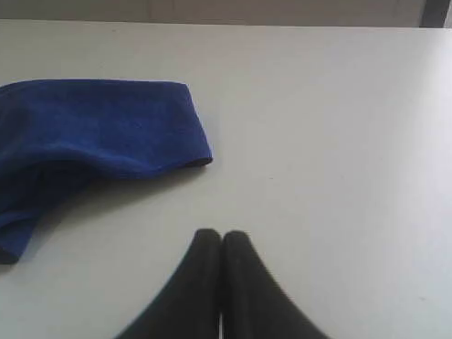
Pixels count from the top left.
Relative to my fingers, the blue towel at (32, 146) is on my left.
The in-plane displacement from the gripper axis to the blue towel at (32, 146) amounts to 14 cm to the left and 5 cm down.
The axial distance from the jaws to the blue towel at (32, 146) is 22 cm.
